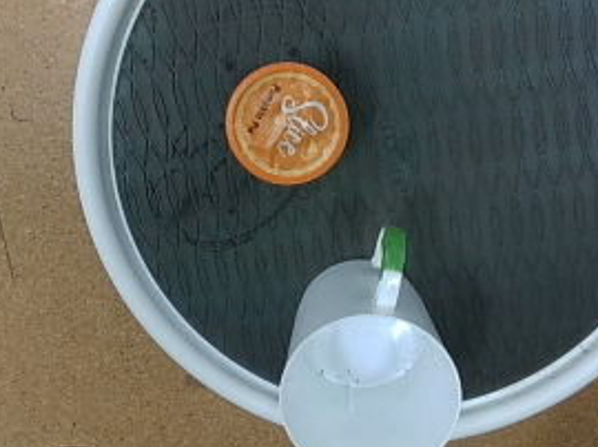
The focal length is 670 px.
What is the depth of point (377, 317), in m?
0.263
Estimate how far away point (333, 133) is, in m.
0.281
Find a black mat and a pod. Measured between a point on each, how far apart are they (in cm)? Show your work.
Black mat: at (486, 100), depth ≈ 31.8 cm
Pod: at (286, 120), depth ≈ 28.0 cm
Offset across the image ≈ 9.3 cm
Depth offset = 31.8 − 28.0 = 3.8 cm
Distance = √(offset across the image² + depth offset²) = √(9.3² + 3.8²) = 10.0 cm
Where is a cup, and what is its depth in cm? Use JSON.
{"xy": [364, 399], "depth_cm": 33.3}
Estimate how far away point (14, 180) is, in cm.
51.2
